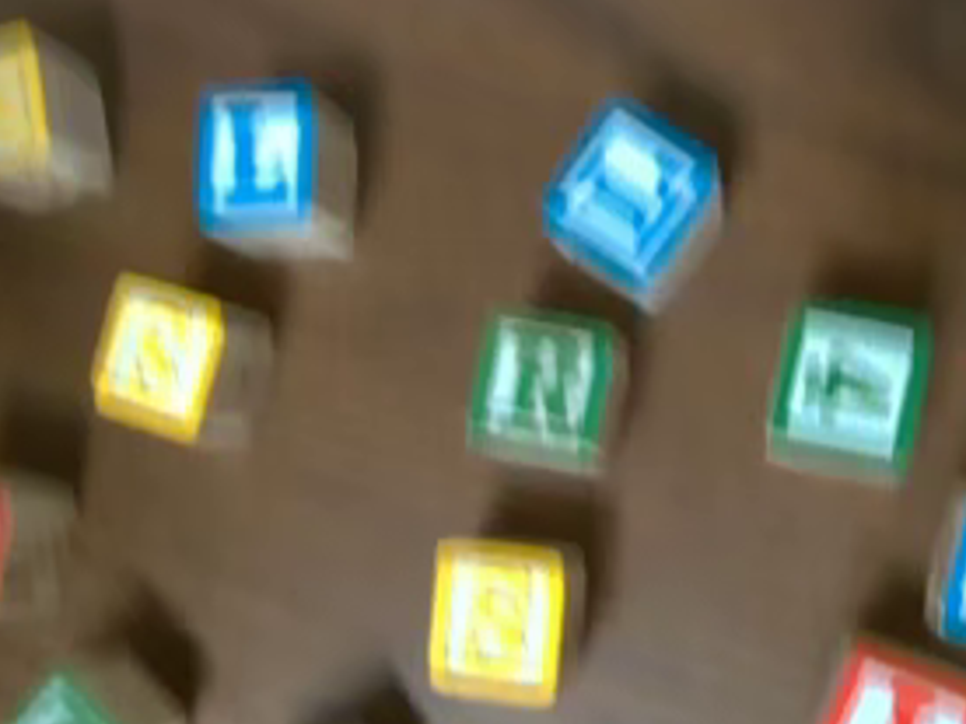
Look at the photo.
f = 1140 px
Input: Suppose you stand behind the camera facing the same way. Which shoulder, left or right, is the green-faced cube at (859, 348) closer to?
Output: right
Input: If a hook dragged the green-faced cube at (859, 348) horizontally until it lined up with the picture's centre, would it move left or right?
Output: left
